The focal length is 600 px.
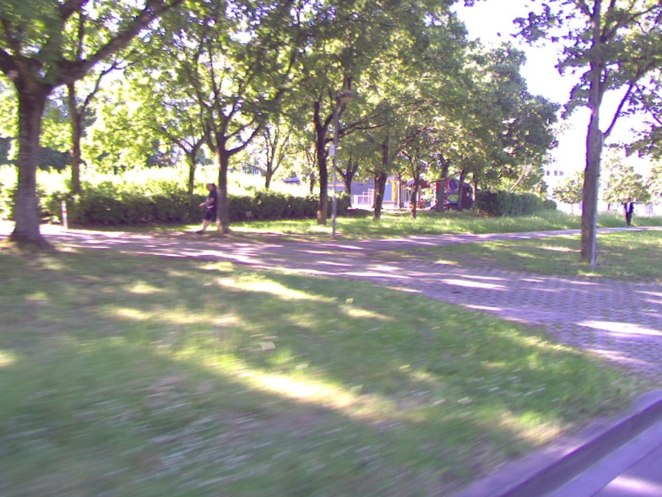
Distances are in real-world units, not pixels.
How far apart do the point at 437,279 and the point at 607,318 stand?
3.15 meters

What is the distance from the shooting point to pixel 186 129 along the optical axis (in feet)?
88.4

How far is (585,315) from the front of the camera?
8.75 meters

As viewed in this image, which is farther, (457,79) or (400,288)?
(457,79)

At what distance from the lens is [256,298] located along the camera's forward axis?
24.4 ft

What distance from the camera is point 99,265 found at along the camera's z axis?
963 centimetres

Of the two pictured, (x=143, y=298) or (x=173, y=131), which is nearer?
(x=143, y=298)

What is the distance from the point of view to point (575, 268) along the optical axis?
13.0 m

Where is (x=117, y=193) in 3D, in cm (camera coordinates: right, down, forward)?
(-839, -205, 2295)

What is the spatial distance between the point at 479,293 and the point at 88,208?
1569 cm

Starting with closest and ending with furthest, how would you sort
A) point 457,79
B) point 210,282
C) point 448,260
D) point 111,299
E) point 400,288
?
point 111,299 < point 210,282 < point 400,288 < point 448,260 < point 457,79

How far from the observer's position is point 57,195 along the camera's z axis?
20106 mm

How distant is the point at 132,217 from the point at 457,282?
15.9 m

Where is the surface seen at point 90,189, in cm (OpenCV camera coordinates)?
(-921, -216, 2227)

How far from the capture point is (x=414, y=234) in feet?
69.7

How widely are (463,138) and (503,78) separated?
19.2 meters

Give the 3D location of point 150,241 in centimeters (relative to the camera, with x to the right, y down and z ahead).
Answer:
(-469, -16, 1531)

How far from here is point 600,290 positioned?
11.0m

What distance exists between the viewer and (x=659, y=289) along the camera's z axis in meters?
11.2

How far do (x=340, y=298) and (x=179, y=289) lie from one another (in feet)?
7.04

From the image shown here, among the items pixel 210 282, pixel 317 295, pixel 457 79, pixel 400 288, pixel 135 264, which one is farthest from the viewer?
pixel 457 79

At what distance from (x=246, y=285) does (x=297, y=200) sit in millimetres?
28173

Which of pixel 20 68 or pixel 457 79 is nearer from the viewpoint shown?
pixel 20 68
